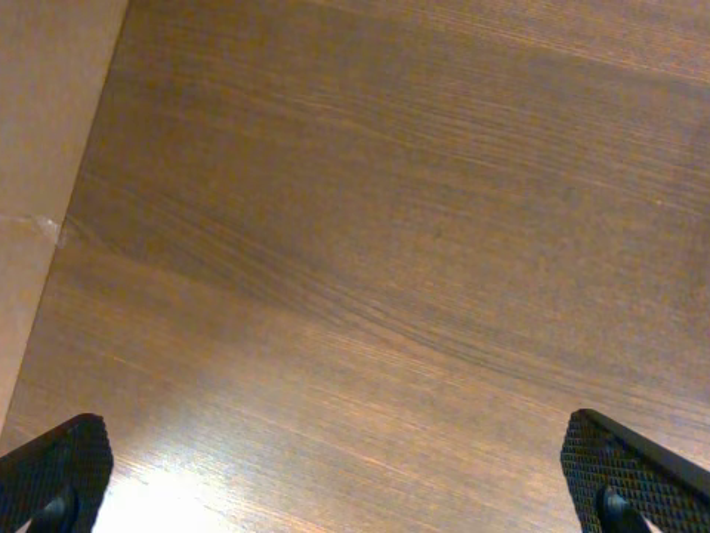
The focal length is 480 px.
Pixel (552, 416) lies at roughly 391 mm from the camera.
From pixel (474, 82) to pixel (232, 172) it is 230 mm.
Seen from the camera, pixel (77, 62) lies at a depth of 440 mm.
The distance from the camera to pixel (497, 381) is 399 mm.
